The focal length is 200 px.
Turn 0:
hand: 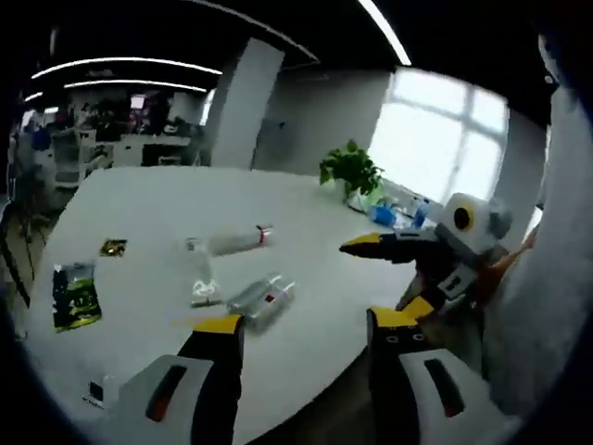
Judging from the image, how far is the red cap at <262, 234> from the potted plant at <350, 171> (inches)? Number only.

30.2

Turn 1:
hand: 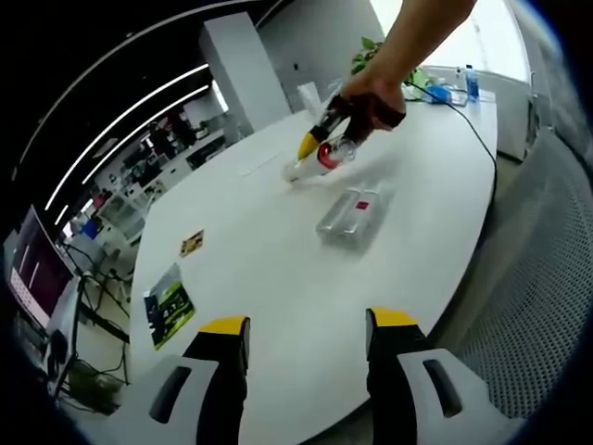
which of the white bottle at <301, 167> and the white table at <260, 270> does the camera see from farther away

white bottle

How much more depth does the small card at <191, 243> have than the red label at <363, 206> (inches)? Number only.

5.5

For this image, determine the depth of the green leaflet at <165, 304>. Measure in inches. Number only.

10.4

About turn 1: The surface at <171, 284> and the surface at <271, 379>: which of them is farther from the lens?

surface at <171, 284>

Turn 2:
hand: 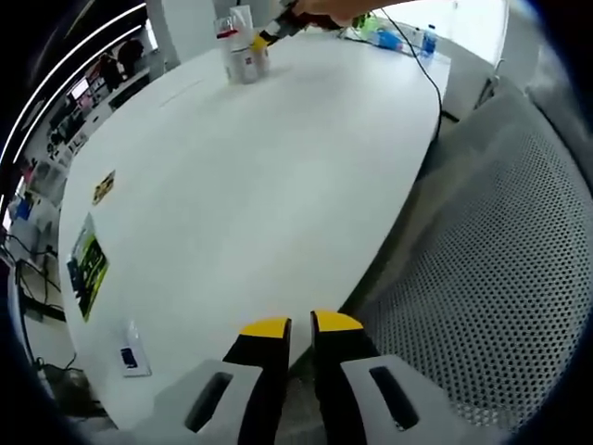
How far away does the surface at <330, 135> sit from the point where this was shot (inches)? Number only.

8.6

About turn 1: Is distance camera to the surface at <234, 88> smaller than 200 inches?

yes

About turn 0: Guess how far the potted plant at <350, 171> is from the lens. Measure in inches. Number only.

41.6

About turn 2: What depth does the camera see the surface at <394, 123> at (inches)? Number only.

9.2

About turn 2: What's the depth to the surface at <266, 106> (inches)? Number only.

10.3

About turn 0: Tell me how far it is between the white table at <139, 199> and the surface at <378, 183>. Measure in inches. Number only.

47.6

